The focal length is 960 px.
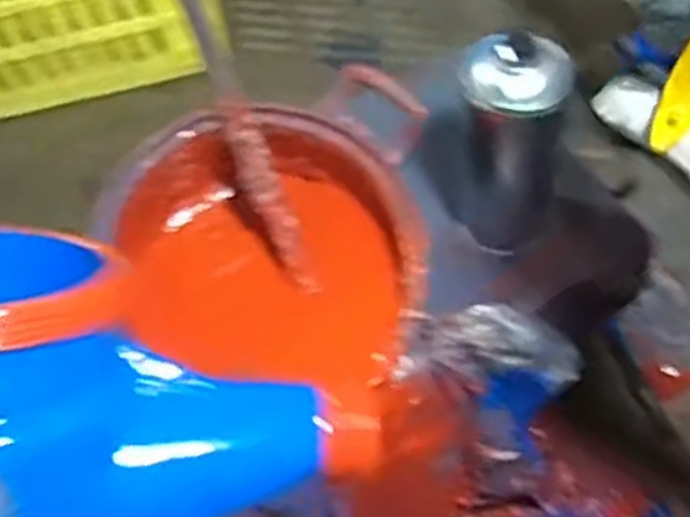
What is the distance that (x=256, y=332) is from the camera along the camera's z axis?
64.4 centimetres

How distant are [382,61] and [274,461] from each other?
0.984m

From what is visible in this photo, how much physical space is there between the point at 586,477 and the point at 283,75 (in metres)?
0.631

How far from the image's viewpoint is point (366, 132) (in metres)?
0.629

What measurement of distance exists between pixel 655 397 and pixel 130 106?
2.413ft

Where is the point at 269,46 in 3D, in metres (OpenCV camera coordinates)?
(-0.094, -0.273, 1.254)

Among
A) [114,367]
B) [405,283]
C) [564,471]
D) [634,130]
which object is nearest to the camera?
[114,367]

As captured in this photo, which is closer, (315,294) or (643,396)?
(315,294)

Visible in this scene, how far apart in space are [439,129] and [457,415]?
0.695ft

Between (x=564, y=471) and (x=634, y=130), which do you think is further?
(x=564, y=471)

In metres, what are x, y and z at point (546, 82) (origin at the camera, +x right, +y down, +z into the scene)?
(0.123, -0.107, 0.575)

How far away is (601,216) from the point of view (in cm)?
69.6

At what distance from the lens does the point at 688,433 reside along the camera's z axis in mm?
869

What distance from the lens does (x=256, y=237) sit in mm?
661

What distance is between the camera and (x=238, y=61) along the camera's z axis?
1233 millimetres

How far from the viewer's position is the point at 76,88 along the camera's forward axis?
1.230m

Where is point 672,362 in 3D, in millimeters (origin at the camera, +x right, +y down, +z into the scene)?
(319, 102, 907)

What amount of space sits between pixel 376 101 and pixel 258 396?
39.4 centimetres

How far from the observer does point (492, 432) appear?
682mm

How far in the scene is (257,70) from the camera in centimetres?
122.0

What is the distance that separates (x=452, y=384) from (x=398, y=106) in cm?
19.0

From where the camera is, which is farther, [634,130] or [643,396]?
[643,396]

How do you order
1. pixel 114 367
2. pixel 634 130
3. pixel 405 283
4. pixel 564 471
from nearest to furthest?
pixel 114 367 < pixel 634 130 < pixel 405 283 < pixel 564 471
